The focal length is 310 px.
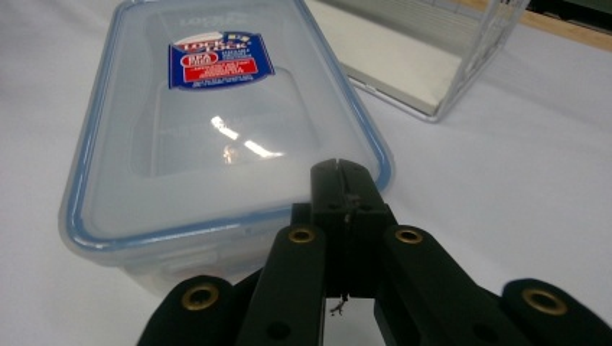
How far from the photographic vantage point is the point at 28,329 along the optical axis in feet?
0.47

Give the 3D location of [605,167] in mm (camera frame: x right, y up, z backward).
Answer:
(214, 3, -223)

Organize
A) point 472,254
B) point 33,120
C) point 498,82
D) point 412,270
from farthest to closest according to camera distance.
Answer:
point 498,82 > point 33,120 > point 472,254 > point 412,270

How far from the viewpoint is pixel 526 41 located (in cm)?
33.2

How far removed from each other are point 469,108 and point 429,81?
4.1 cm

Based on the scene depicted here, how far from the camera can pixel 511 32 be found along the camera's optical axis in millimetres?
340

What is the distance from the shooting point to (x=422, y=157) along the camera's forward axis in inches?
8.69

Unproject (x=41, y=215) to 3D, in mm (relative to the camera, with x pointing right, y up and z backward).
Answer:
(-154, -25, -181)

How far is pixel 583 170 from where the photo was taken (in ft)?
0.72

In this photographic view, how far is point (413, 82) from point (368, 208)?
20.1 centimetres

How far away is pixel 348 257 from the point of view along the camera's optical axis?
8.1 centimetres

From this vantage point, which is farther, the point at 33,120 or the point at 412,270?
the point at 33,120

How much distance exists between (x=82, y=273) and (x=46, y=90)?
0.569 feet

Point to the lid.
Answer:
(217, 123)

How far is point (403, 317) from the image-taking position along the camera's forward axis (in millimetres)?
65

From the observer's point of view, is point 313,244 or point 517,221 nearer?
point 313,244

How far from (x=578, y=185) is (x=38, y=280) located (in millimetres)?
328

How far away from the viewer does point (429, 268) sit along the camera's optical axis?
62 mm
